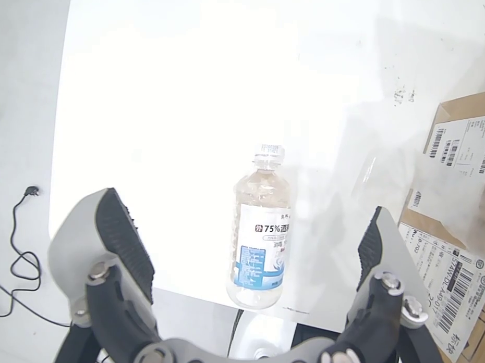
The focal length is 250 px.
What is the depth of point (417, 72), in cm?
27.3
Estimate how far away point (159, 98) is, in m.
0.30
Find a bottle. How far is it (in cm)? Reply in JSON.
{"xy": [261, 233], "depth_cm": 25.5}
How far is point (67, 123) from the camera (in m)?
0.32
